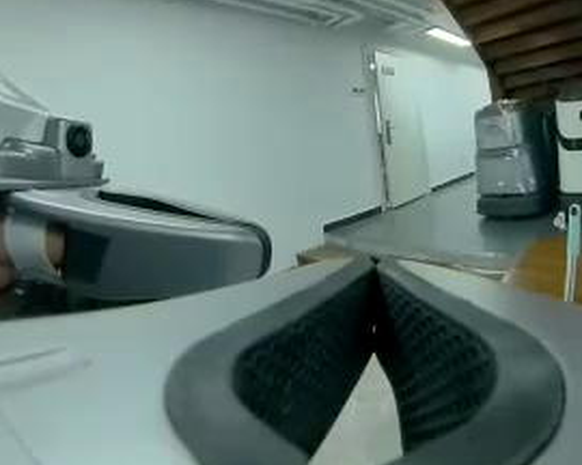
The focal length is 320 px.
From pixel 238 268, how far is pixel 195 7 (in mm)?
2950

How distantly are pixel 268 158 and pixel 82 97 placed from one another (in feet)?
5.130

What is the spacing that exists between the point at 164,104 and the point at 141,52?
1.426 feet

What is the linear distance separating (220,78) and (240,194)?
0.999 meters

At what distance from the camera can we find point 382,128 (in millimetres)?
3648

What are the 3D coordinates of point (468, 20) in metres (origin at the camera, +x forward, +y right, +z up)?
(2.253, 1.630, 1.895)

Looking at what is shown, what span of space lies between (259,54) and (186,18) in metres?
0.736

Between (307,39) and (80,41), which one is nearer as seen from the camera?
(80,41)

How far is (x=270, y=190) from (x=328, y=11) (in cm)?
181.6

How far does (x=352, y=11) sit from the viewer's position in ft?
8.654

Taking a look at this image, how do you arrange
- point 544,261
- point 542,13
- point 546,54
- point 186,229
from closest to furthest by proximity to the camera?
1. point 186,229
2. point 544,261
3. point 542,13
4. point 546,54

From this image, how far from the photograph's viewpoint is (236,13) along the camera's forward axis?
8.242ft

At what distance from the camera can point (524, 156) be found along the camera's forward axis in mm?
2263

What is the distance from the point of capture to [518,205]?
2.389 metres

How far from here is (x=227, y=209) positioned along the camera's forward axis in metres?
2.822

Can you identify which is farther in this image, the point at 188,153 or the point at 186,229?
the point at 188,153

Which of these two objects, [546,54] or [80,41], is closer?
[80,41]

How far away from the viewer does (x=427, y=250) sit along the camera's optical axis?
2389 millimetres

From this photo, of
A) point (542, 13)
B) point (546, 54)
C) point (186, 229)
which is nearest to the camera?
point (186, 229)

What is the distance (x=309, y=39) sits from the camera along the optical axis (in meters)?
2.965

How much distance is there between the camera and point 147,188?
8.044ft

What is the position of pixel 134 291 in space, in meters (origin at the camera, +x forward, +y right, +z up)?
(0.133, -0.060, -0.025)

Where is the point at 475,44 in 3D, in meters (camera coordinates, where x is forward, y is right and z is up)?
(2.503, 1.826, 1.795)
